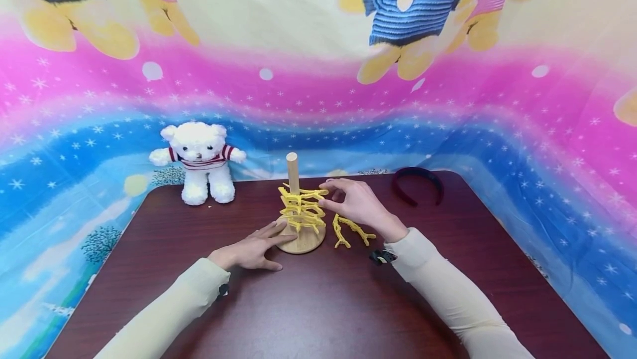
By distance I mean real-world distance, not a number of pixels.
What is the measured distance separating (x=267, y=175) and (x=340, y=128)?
11.22 inches

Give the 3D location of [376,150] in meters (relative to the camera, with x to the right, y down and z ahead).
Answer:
(0.194, -0.102, 0.732)

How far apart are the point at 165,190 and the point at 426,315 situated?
78.6cm

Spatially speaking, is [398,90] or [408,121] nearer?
[398,90]

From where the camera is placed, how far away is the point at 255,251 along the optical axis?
486 millimetres

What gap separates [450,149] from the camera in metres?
0.726

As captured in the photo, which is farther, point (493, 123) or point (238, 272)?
point (493, 123)

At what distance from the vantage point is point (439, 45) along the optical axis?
18.66 inches

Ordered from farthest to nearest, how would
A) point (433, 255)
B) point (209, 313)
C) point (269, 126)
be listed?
point (269, 126) → point (209, 313) → point (433, 255)

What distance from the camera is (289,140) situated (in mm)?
667

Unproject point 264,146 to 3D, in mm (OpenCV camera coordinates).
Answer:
(-150, -108, 693)

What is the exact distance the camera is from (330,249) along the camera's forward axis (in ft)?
1.880

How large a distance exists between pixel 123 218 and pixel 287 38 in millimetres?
652

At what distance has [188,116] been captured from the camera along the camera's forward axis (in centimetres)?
60.2

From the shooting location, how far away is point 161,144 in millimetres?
631

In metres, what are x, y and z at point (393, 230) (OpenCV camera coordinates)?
(0.133, 0.096, 0.397)

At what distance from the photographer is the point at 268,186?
0.754m

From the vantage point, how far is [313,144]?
703 millimetres

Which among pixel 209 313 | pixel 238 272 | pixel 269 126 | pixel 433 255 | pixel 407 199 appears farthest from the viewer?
pixel 407 199

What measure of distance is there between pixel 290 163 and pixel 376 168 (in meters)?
0.429

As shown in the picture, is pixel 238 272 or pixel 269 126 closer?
pixel 238 272

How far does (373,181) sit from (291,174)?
0.426 metres

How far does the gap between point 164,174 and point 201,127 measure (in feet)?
0.865
